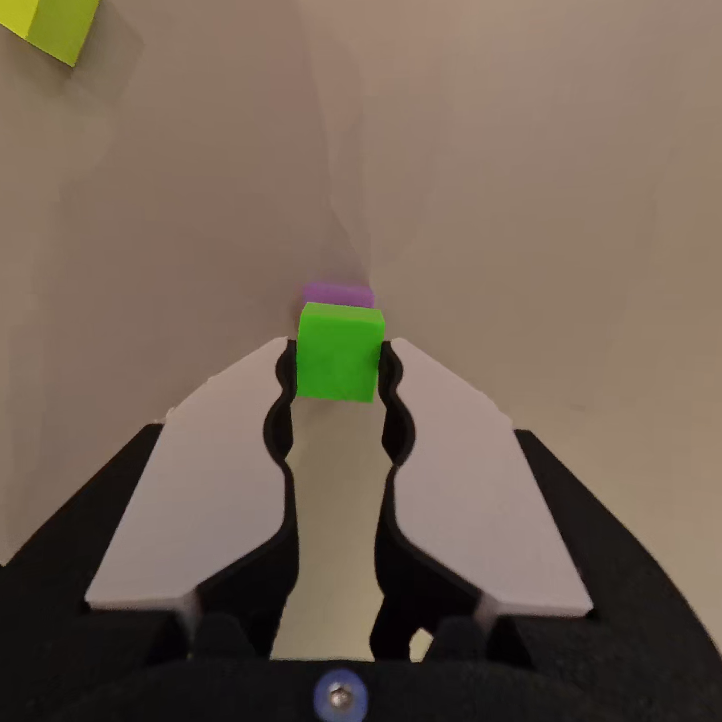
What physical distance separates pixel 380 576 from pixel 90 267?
169mm

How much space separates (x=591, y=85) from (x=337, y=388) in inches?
5.36

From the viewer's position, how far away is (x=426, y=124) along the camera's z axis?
16.9cm

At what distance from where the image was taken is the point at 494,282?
18.5cm

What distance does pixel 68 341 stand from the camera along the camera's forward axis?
18.8cm

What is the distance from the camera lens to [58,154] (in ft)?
0.553

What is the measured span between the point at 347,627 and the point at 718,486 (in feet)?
0.612

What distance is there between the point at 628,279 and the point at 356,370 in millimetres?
118

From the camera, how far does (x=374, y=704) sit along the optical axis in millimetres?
48

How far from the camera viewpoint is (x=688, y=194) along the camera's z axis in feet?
0.582

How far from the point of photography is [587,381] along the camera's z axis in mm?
197

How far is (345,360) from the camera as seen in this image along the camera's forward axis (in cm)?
14.0

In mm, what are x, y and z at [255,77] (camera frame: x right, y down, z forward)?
(-38, -98, 164)

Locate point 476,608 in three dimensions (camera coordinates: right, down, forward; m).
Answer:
(0.016, 0.034, 0.062)

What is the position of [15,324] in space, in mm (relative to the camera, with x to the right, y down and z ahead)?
(-145, -15, 185)

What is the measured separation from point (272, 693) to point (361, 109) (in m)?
0.173

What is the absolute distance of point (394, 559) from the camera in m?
0.070
